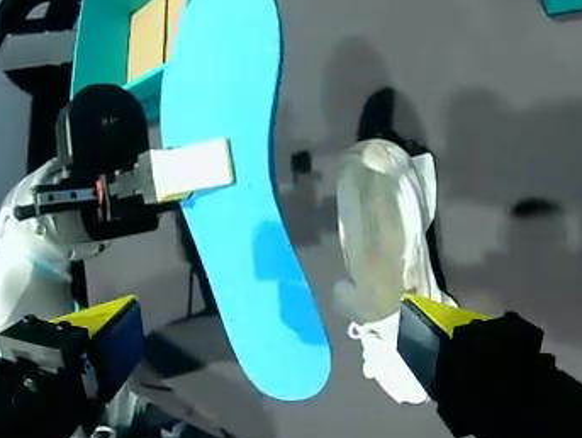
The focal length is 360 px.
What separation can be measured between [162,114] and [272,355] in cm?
15.2

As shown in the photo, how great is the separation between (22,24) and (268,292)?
116.95 inches

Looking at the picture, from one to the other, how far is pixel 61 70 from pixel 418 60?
2.818 m

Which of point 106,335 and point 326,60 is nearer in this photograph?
point 106,335

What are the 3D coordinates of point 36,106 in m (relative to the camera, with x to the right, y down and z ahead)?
(-1.856, -0.771, 2.051)

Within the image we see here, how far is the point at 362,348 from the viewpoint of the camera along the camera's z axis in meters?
0.435

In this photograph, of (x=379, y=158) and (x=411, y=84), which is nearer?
(x=379, y=158)

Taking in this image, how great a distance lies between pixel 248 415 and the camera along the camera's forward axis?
0.549 metres

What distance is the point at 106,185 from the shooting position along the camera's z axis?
195mm

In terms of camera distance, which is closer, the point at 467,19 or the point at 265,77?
the point at 265,77

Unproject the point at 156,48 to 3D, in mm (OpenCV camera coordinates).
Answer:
(-269, -339, 629)

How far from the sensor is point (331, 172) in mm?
445

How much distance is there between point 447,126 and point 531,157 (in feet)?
0.338

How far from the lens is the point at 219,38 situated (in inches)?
6.77

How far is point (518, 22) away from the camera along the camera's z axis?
29.8cm

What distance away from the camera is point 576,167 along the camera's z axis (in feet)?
0.933

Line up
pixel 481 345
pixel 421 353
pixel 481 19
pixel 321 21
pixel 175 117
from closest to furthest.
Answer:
pixel 481 345 < pixel 421 353 < pixel 175 117 < pixel 481 19 < pixel 321 21

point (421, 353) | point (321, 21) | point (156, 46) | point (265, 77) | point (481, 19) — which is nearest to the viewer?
point (421, 353)

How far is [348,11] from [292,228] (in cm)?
30.2

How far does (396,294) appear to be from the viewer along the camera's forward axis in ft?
1.003

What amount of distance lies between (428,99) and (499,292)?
0.754ft

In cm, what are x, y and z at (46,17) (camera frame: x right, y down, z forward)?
(-192.7, -152.9, 201.7)

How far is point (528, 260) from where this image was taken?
0.320 meters
